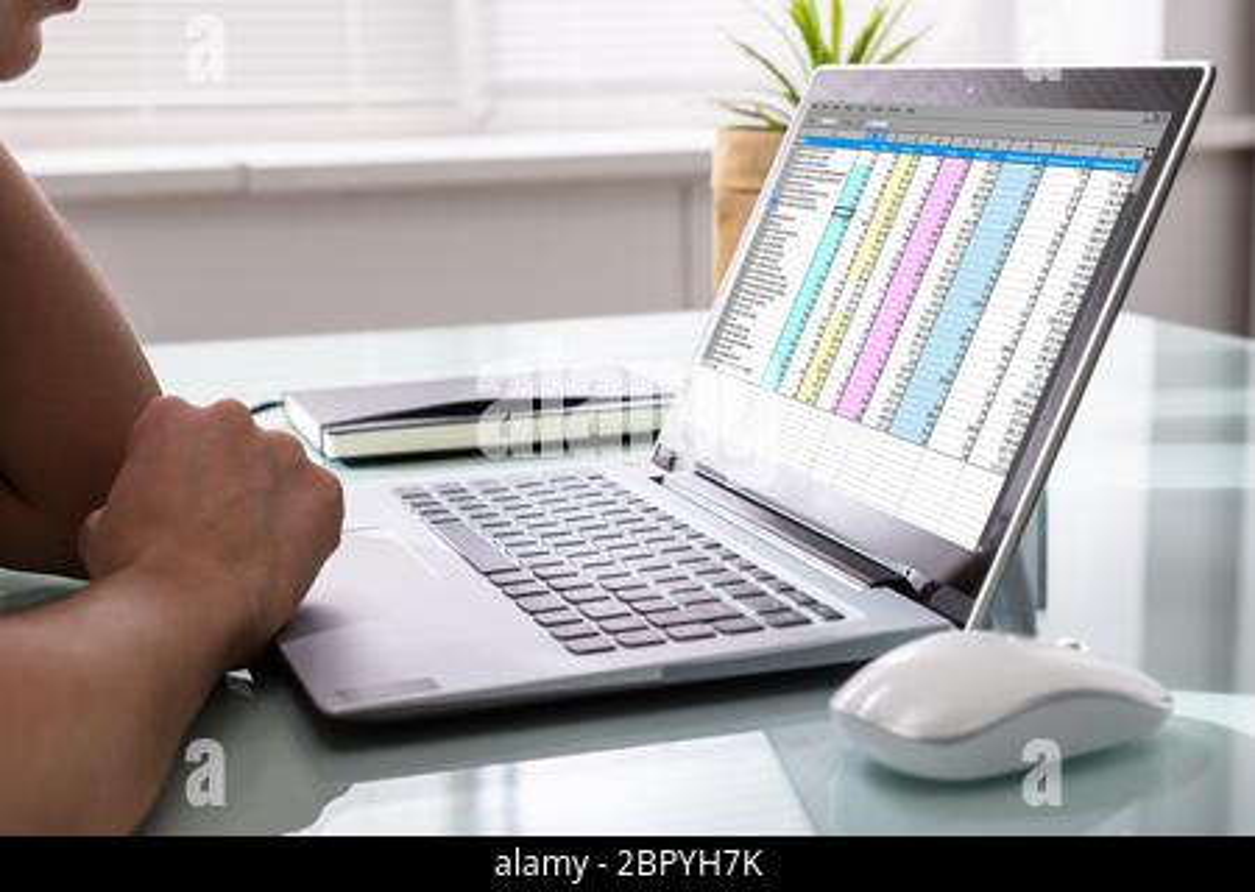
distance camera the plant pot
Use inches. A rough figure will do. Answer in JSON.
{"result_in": 61}
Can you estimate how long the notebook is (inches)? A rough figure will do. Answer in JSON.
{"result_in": 8}
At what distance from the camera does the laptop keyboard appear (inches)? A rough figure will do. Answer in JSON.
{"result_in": 43}
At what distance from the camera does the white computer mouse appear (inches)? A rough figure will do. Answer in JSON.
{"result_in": 35}
